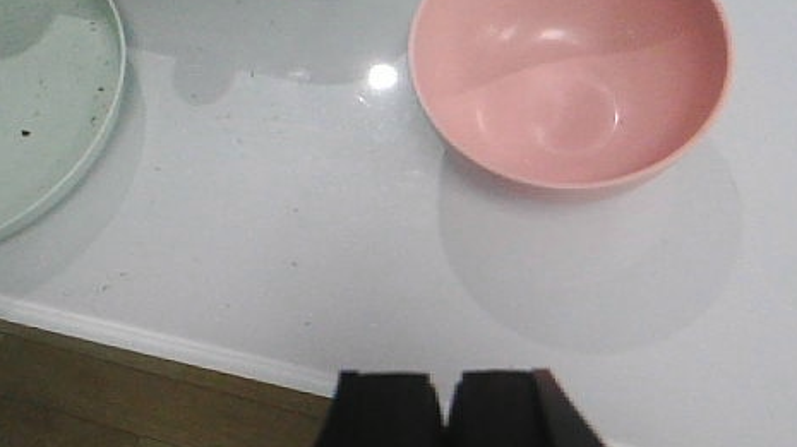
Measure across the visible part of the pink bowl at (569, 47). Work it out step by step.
True size ≈ 13.5 cm
Edge pixels: (410, 54), (729, 54)
Size in the image = 729 - 410 = 319 px
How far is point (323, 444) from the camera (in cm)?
9.4
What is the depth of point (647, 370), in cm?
35.8
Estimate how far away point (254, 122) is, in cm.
41.6
